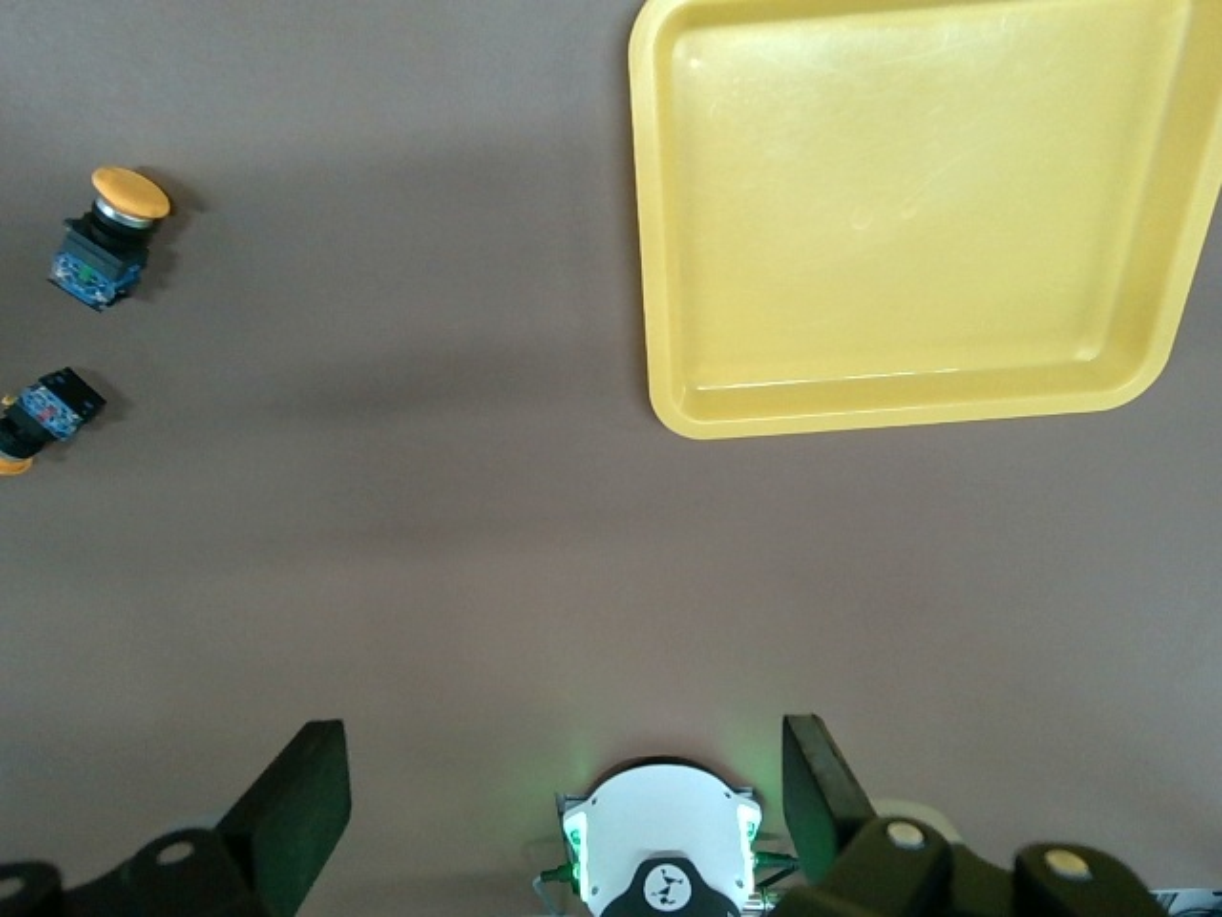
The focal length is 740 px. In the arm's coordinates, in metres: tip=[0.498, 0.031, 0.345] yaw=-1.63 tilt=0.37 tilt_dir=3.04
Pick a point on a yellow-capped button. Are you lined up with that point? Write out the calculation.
Yellow-capped button: pixel (125, 190)
Spot straight below the gripper: (601, 298)
Error right in the picture ≈ -0.268 m
Error up in the picture ≈ 0.074 m
Picture right, in the arm's axes = (cos(yaw), sin(yaw)) = (cos(-1.63), sin(-1.63)) = (-0.059, -0.998)
Picture up, in the arm's axes = (-sin(yaw), cos(yaw)) = (0.998, -0.059)
Move = error right × picture right + error up × picture up = -0.268 × (-0.059, -0.998) + 0.074 × (0.998, -0.059) = (0.090, 0.263) m
New position = tip + move = (0.498, 0.031) + (0.090, 0.263) = (0.588, 0.294) m
Distance to move = √(0.090² + 0.263²) = 0.278 m
Lined up (within 0.02 m)? 0.278 ≥ 0.02, so no
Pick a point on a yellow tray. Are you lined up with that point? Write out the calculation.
Yellow tray: pixel (927, 211)
Spot straight below the gripper: (601, 298)
Error right in the picture ≈ 0.200 m
Error up in the picture ≈ 0.053 m
Picture right, in the arm's axes = (cos(yaw), sin(yaw)) = (cos(-1.63), sin(-1.63)) = (-0.059, -0.998)
Picture up, in the arm's axes = (-sin(yaw), cos(yaw)) = (0.998, -0.059)
Move = error right × picture right + error up × picture up = 0.200 × (-0.059, -0.998) + 0.053 × (0.998, -0.059) = (0.041, -0.203) m
New position = tip + move = (0.498, 0.031) + (0.041, -0.203) = (0.539, -0.172) m
Distance to move = √(0.041² + (-0.203)²) = 0.207 m
Lined up (within 0.02 m)? 0.207 ≥ 0.02, so no
